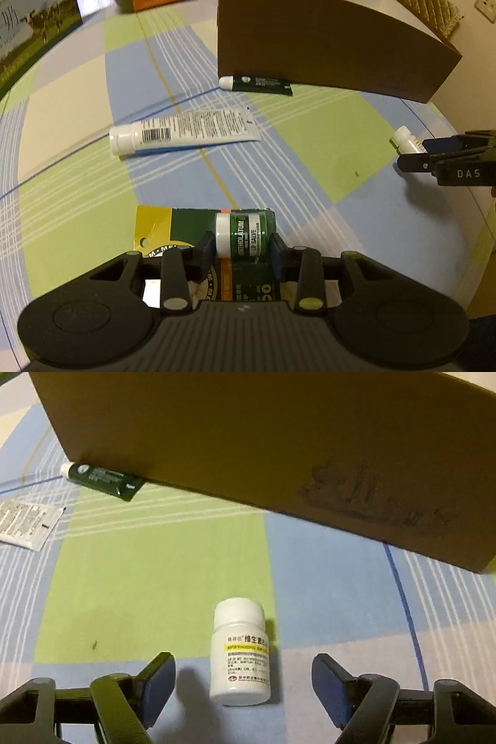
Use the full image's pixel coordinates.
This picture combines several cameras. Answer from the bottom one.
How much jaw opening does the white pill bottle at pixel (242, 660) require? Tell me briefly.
Close to 2.6 cm.
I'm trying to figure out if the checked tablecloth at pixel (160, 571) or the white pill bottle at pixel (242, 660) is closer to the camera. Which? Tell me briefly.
The closer one is the white pill bottle.
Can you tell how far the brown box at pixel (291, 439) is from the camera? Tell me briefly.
It's about 17.2 cm away.
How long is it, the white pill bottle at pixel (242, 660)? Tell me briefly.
Best guess, 5.0 cm.
